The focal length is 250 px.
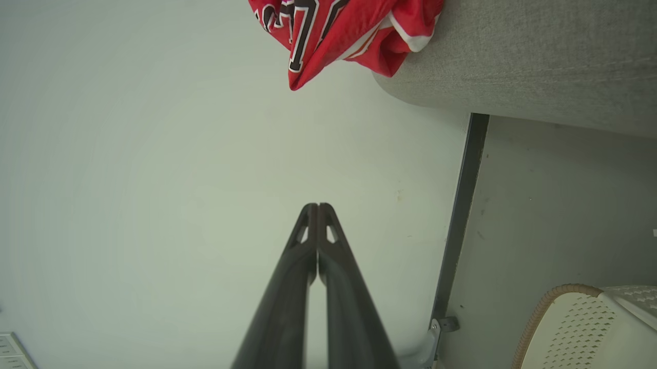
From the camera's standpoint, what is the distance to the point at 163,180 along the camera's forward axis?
51.2cm

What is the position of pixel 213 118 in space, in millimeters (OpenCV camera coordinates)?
(-223, -132, 484)

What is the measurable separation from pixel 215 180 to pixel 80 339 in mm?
561

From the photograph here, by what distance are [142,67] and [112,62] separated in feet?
0.157

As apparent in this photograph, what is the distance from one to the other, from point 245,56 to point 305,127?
169 mm

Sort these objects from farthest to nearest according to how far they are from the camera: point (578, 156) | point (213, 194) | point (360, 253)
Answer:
point (360, 253) → point (213, 194) → point (578, 156)

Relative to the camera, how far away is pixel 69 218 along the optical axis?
1.603 feet

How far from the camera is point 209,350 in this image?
0.676 metres

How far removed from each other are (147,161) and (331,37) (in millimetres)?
501

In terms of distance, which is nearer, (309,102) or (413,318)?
(309,102)

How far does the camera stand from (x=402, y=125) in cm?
52.7

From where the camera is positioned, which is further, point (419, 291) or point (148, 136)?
point (419, 291)

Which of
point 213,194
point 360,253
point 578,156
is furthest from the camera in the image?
point 360,253

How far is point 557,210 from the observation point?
44.7cm

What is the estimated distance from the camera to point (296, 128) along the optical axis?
1.686 ft

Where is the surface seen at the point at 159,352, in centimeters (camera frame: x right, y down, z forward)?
(-45.5, 45.1, 65.4)

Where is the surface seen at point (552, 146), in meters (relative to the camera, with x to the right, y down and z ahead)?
(0.417, -0.074, 0.449)

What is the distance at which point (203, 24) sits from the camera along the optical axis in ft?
1.356

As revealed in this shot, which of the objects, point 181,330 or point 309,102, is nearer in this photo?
point 309,102

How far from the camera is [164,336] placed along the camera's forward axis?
2.088 feet

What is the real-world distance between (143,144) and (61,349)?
1.970ft

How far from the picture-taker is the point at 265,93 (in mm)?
477

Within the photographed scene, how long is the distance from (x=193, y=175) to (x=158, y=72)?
0.666ft
